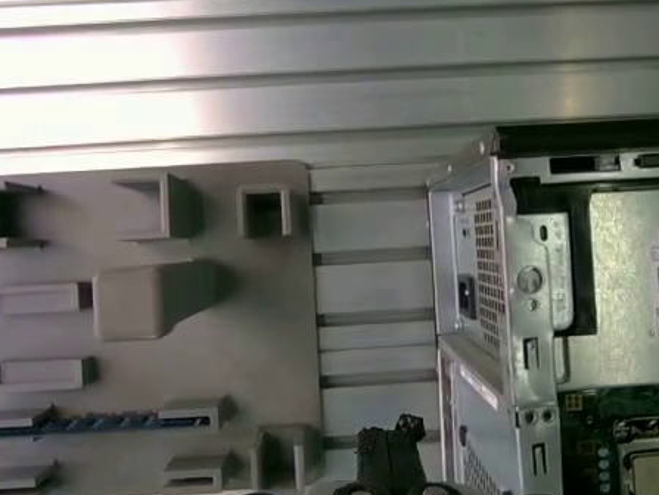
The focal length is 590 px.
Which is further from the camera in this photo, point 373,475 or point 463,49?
point 463,49

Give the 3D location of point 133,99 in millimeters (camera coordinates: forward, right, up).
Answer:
(381, -128, 97)

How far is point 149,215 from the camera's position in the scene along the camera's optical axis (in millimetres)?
374

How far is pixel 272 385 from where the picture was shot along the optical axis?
37.6 centimetres

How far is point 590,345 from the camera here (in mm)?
223

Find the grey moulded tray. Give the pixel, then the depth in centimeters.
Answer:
[280, 336], 37.5 centimeters

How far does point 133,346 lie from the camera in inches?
14.79

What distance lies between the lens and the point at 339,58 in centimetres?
37.9

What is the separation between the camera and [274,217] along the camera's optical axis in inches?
14.38

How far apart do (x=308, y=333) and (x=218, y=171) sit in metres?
0.118

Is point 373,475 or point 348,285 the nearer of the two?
point 373,475

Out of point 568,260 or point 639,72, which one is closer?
point 568,260

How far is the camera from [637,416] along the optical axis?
0.363 meters

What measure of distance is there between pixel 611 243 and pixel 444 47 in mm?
207

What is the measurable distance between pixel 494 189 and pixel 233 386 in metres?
0.229

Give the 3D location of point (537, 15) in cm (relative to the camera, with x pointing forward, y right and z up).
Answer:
(37.8, 13.9, 15.5)

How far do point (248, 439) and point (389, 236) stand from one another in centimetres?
15.8

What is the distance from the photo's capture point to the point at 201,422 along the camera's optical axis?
1.165 ft
